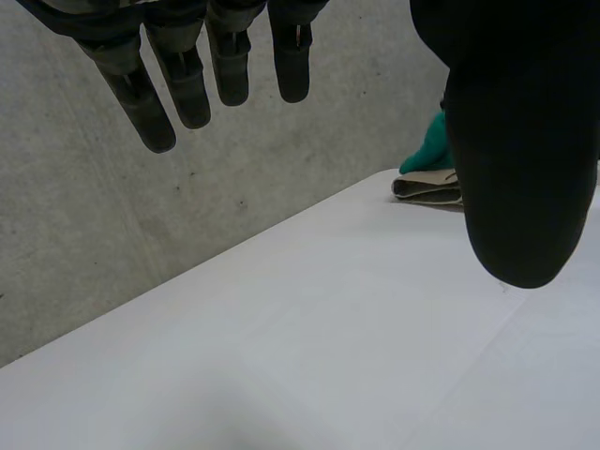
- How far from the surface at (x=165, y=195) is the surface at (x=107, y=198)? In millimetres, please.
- 97 millimetres
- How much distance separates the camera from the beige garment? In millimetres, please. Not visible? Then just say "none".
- 644 millimetres
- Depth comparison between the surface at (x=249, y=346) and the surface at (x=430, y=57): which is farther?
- the surface at (x=430, y=57)
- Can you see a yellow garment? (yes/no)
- no
